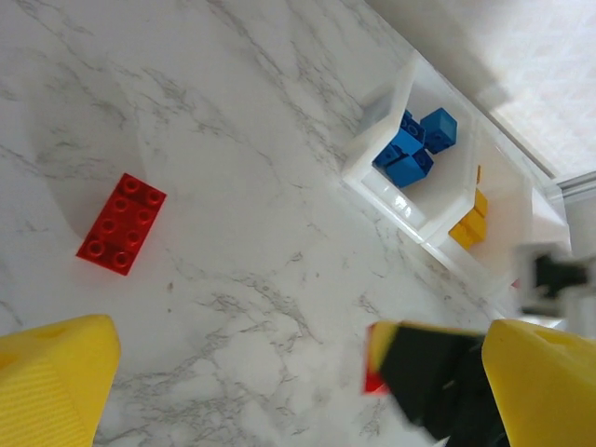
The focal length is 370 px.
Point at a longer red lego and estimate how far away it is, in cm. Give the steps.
Location: (113, 244)
Edges: (100, 266), (144, 183)
Size in pixels = √((144 − 100)² + (266 − 183)²) = 94 px
True size ≈ 6.1 cm
Distance = focal length × true size ÷ size in pixels = 370 × 6.1 ÷ 94 = 24.0 cm
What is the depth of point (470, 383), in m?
0.187
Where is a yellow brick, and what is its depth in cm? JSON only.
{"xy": [482, 213], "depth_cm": 48.6}
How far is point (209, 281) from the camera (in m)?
0.277
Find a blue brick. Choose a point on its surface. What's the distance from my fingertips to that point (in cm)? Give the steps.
Where the fingertips would meet: at (300, 335), depth ≈ 9.5 cm
Blue brick: at (440, 125), depth ≈ 42.0 cm
Ahead = object depth − fingertip depth = 42.0 − 9.5 = 32.5 cm
Right of the fingertips ≈ 16.5 cm
Down from the fingertips ≈ -14.2 cm
Total distance = √(ahead² + right² + down²) = √(32.5² + 16.5² + (-14.2)²) = 39.1 cm
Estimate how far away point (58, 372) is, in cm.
7.0
